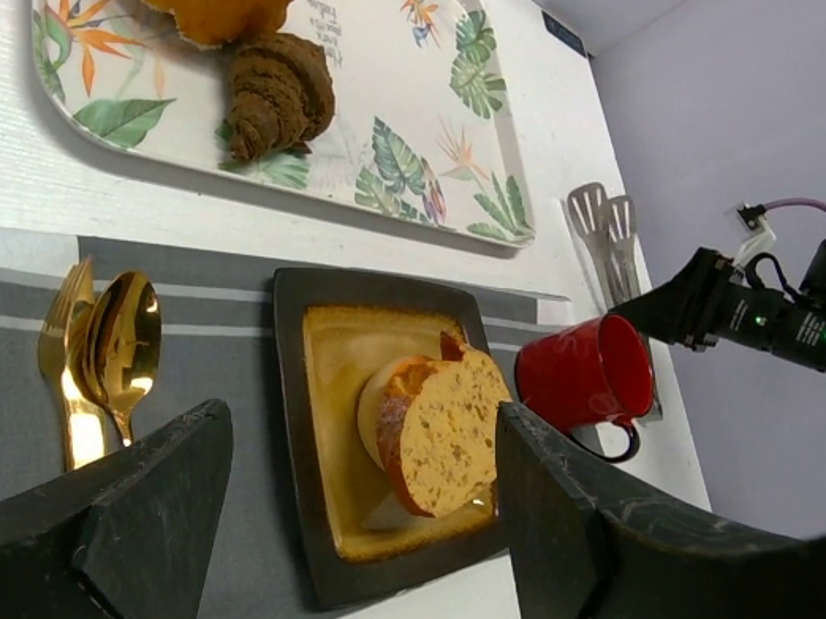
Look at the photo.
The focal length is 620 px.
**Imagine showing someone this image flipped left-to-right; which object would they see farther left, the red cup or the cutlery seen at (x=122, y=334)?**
the red cup

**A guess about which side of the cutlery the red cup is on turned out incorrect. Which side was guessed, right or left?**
left

